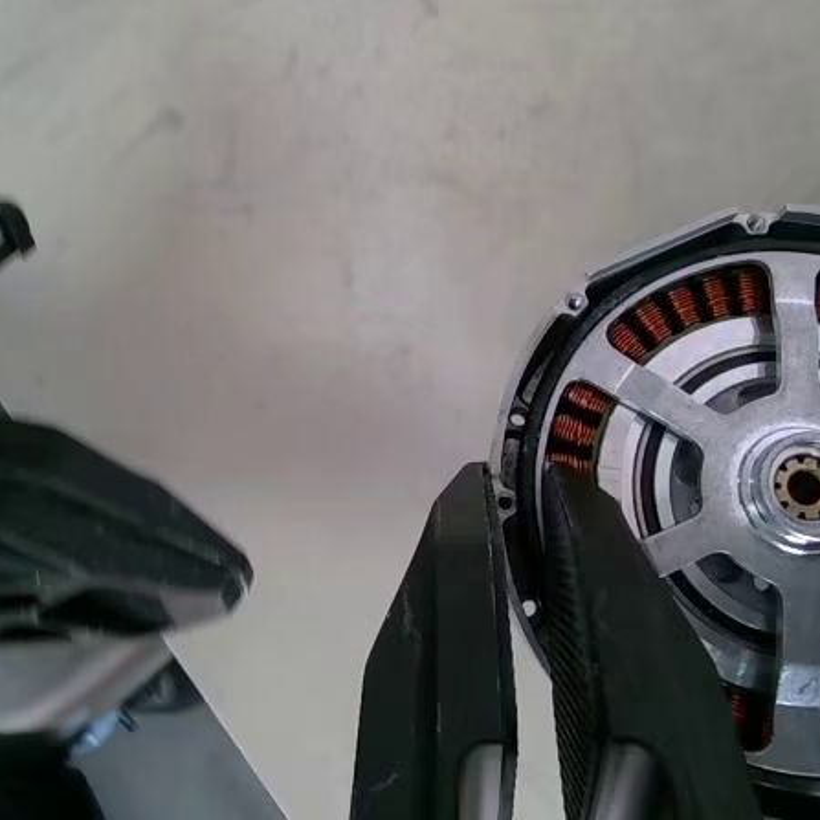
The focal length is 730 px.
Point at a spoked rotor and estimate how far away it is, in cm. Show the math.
Location: (809, 485)
Endpoints: (760, 217), (760, 780)
Apparent size = 780 - 217 = 563 px
Physical size: about 7.1 cm
Depth = focal length * physical size / apparent size = 730 * 7.1 / 563 = 9.2 cm
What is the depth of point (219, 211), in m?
0.192
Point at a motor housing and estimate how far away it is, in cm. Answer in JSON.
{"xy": [670, 320], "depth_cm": 10.1}
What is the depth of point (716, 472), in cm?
9.1
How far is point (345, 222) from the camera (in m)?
0.180
